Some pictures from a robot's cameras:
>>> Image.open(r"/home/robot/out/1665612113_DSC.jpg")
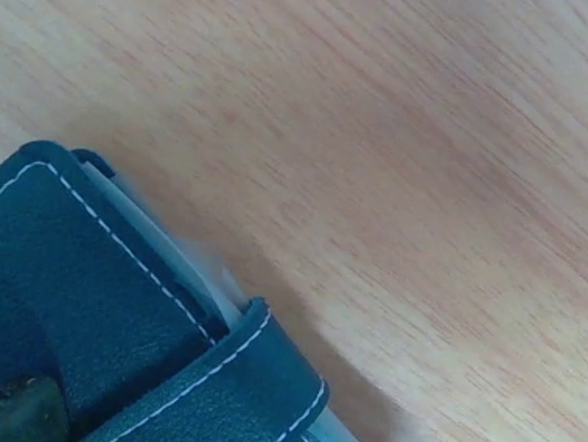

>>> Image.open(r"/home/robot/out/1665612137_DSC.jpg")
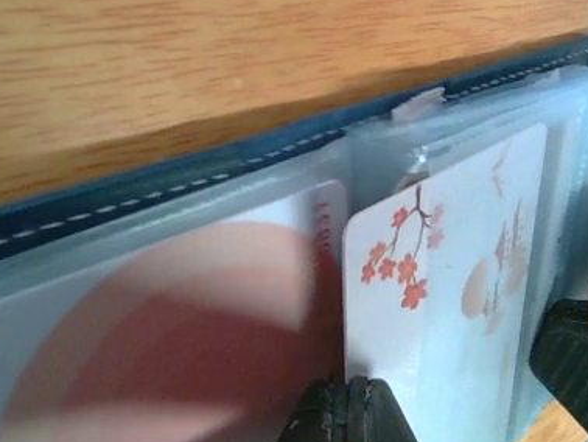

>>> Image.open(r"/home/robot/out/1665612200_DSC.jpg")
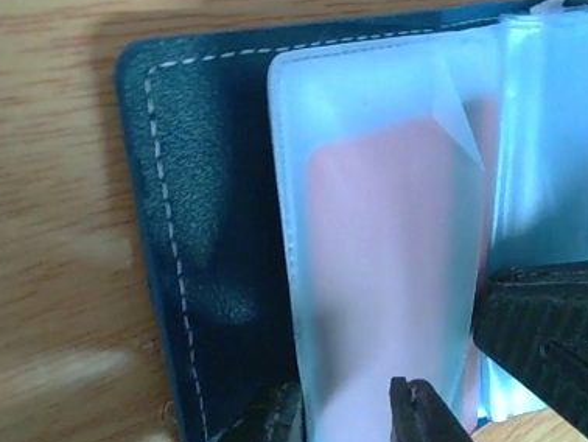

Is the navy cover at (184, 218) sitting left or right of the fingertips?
Left
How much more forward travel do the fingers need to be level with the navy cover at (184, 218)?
0.7 centimeters
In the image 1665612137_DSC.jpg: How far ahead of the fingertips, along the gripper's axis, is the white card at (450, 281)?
2.2 centimeters
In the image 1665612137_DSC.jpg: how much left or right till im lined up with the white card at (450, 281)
Right 1.8 centimeters
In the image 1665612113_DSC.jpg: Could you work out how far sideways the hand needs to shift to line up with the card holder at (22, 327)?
Left 5.0 centimeters
